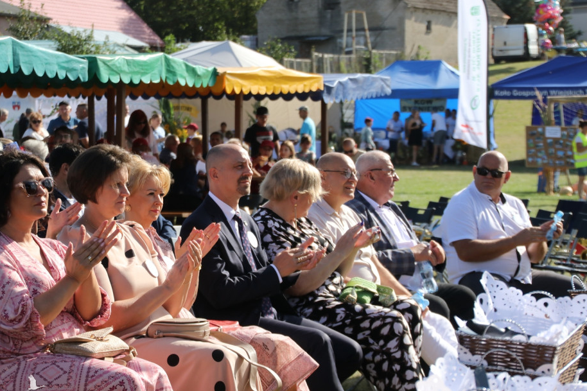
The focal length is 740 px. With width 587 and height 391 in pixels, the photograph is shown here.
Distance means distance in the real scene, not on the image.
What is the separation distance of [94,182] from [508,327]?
6.73 ft

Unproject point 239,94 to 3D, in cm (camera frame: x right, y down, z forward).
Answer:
(-84, -156, 1141)

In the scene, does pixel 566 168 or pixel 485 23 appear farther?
pixel 566 168

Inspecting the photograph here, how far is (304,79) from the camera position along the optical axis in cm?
1059

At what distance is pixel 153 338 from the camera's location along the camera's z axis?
342 cm

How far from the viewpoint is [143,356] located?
3.36 m

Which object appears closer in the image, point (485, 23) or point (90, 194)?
point (90, 194)

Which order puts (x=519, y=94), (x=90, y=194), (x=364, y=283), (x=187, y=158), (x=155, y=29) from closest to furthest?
(x=90, y=194) → (x=364, y=283) → (x=187, y=158) → (x=519, y=94) → (x=155, y=29)

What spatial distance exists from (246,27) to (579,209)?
156 ft

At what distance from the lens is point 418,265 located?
17.2 feet

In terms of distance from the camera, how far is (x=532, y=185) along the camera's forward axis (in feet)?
62.2

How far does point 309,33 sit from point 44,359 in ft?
147

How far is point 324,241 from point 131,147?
5.82 metres

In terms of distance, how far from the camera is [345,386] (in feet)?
17.0

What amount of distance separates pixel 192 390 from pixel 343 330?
122cm

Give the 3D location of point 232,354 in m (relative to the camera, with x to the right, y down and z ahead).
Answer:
(-0.28, 0.72, 3.33)

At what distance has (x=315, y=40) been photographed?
45.3 metres

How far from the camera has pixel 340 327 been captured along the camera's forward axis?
4290 millimetres

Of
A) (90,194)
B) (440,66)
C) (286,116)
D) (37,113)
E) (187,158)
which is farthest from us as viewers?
(286,116)

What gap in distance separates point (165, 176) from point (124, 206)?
0.52m

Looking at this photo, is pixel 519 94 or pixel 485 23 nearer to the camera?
pixel 485 23

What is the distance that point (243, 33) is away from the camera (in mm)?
54482

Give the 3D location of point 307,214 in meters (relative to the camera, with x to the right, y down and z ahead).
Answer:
(0.09, 0.12, 4.91)
